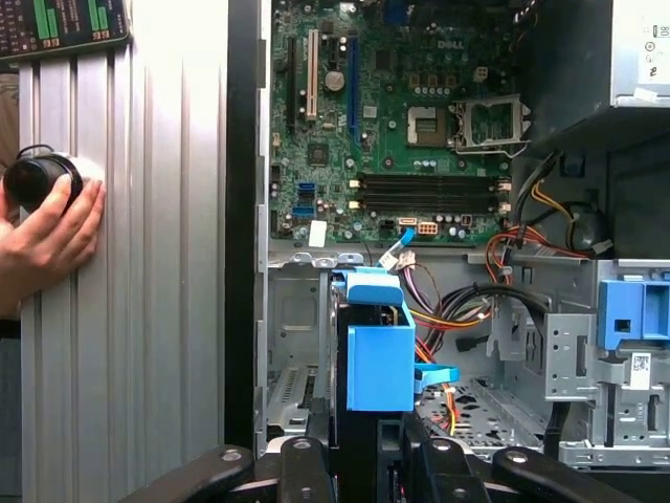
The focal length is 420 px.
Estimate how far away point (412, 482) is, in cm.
11.4
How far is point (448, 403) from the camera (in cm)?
34.7
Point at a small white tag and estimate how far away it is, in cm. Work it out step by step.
Pixel: (641, 361)
Edge pixels: (640, 353), (640, 390)
Apparent size = 390 - 353 = 37 px
Actual size ≈ 2.5 cm
Distance from the camera = focal length · actual size / apparent size = 420 · 2.5 / 37 = 28.4 cm
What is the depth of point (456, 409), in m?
0.366
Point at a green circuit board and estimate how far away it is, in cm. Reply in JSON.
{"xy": [384, 126], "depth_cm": 41.7}
